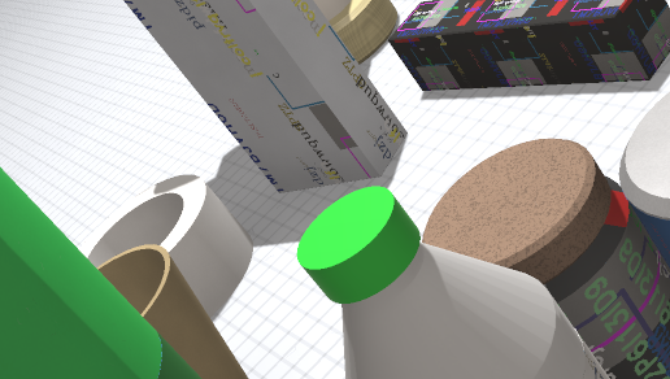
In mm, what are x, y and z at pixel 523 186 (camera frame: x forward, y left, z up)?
(374, -60, 1)

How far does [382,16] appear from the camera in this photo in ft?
2.745

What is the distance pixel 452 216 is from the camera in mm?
386

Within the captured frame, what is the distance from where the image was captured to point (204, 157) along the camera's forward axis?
87.7 centimetres

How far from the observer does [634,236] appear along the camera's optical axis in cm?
36.5

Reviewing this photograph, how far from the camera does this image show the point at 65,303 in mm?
318

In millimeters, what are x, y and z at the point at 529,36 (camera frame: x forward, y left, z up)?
(639, -105, 83)

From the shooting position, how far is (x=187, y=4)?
0.663 meters

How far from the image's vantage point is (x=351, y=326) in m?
0.310

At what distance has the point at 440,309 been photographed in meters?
0.301

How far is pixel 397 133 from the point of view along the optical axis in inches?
27.93

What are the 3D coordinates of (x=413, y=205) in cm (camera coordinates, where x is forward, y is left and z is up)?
(64.8, -4.3, -0.9)
